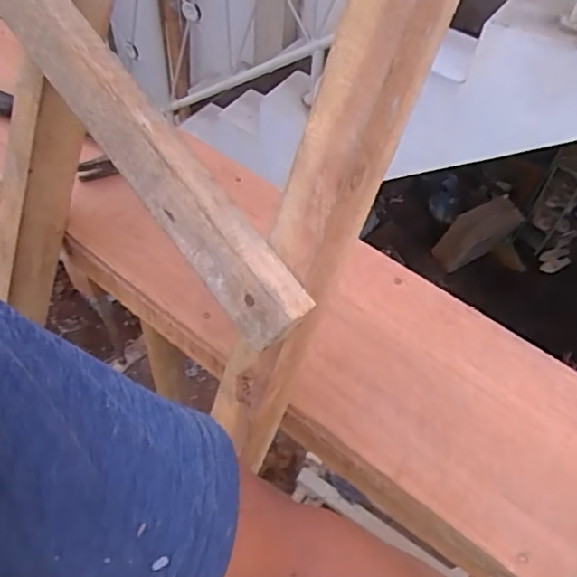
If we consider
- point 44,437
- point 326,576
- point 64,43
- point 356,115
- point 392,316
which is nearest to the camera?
point 44,437

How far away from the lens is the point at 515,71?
1.573 metres

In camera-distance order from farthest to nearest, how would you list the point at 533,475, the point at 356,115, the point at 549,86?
1. the point at 549,86
2. the point at 533,475
3. the point at 356,115

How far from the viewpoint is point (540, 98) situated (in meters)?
1.562

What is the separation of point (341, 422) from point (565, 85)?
1403 mm

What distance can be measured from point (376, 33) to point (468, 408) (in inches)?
12.37

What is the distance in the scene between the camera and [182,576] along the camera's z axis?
0.224 m

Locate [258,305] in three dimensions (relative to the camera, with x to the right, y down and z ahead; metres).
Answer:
(-0.018, 0.010, 0.345)

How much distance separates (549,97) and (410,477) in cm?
141.3

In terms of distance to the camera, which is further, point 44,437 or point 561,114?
point 561,114

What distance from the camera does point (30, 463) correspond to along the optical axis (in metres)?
0.183

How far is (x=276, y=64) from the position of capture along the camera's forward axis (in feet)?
7.368

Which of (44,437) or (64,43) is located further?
(64,43)

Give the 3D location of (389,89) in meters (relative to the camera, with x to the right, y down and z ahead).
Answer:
(0.052, -0.103, 0.298)

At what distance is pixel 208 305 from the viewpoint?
0.513 m

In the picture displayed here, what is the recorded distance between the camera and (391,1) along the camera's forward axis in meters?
0.275

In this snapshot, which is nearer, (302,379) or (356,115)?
(356,115)

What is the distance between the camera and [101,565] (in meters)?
0.208

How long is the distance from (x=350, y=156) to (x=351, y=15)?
0.234 ft

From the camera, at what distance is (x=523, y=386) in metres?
0.496

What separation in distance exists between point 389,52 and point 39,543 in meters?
0.259

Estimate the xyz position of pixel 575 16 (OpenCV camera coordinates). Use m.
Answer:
(0.720, -0.683, 1.459)

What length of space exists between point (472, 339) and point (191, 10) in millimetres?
2029
